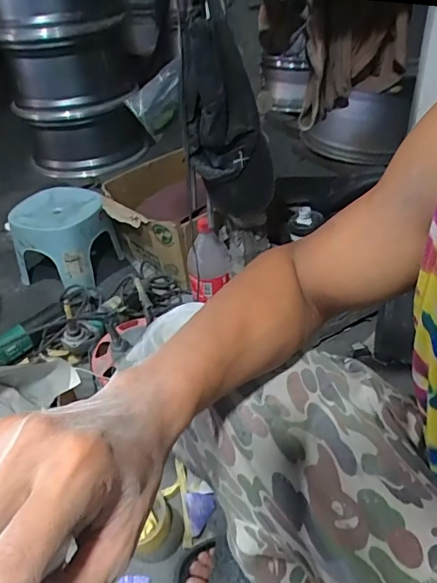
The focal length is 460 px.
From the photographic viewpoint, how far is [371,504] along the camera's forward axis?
12.68 inches

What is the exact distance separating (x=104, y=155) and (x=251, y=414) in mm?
1569

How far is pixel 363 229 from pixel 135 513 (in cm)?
24.1

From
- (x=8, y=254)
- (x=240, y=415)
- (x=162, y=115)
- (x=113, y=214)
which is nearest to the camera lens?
(x=240, y=415)

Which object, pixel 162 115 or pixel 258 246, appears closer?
pixel 162 115

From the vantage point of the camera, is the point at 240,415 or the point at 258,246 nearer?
the point at 240,415

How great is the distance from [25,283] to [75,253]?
193 mm

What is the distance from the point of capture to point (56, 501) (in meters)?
0.172

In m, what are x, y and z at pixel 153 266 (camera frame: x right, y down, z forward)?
(-0.181, -0.068, 1.269)

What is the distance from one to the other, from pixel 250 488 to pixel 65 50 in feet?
4.530

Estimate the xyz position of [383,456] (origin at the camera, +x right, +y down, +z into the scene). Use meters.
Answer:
(0.125, 0.125, 0.346)

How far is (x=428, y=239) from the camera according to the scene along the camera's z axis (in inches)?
11.59

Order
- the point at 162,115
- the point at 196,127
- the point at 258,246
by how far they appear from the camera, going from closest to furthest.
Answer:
the point at 196,127, the point at 162,115, the point at 258,246

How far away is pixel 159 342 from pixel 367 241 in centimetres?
19.6

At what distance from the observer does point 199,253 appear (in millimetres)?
923

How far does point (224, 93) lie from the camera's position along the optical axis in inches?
23.26

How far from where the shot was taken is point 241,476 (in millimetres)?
360

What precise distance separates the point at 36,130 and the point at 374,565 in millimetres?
1792

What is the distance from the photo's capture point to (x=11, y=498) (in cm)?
18.0

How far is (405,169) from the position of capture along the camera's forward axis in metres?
0.287

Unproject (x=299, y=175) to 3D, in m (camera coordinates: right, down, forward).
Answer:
(0.268, -0.380, 1.505)

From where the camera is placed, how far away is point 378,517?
315 mm

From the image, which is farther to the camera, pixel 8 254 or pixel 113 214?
pixel 8 254
